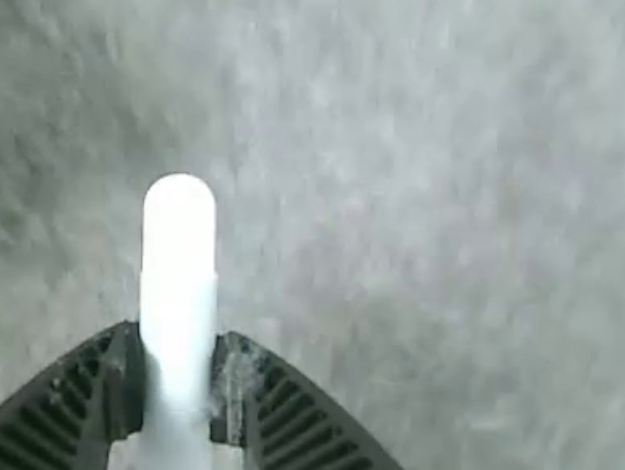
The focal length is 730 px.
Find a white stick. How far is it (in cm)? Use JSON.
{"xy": [177, 277], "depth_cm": 11.9}
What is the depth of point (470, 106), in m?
0.275
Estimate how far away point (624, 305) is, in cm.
26.9
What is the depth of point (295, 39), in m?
0.269
